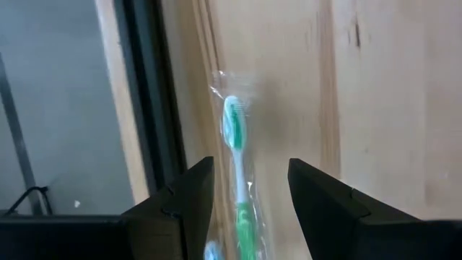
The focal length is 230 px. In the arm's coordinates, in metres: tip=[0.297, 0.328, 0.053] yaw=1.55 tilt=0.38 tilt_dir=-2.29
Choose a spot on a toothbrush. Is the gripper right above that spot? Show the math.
Toothbrush: pixel (234, 128)
Going straight down, the gripper lands at: (266, 157)
Error right in the picture ≈ -0.018 m
Error up in the picture ≈ 0.018 m
Picture right, in the arm's axes = (cos(yaw), sin(yaw)) = (cos(1.55), sin(1.55)) = (0.021, 1.000)
Picture up, in the arm's axes = (-sin(yaw), cos(yaw)) = (-1.000, 0.021)
Move = error right × picture right + error up × picture up = -0.018 × (0.021, 1.000) + 0.018 × (-1.000, 0.021) = (-0.018, -0.018) m
New position = tip + move = (0.297, 0.328) + (-0.018, -0.018) = (0.279, 0.310) m
Length of the move = √((-0.018)² + (-0.018)²) = 0.025 m
Lined up (within 0.02 m)? 0.025 ≥ 0.02, so no
